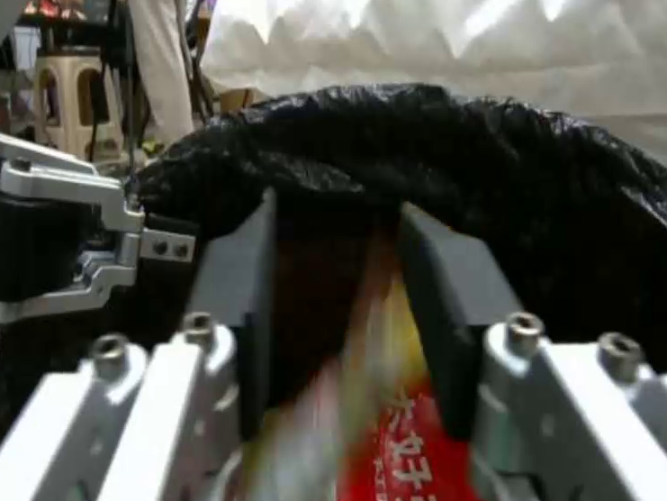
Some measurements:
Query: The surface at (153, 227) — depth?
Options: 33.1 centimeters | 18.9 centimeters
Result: 18.9 centimeters
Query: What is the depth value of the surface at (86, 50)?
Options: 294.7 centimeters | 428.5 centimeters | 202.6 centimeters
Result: 202.6 centimeters
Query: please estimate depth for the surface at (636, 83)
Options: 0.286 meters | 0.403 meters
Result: 0.403 meters
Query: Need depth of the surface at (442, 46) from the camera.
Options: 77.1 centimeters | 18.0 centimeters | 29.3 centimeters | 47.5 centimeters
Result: 47.5 centimeters
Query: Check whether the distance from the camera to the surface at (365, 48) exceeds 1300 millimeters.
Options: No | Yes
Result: No
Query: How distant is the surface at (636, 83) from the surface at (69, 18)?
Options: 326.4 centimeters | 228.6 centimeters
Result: 228.6 centimeters
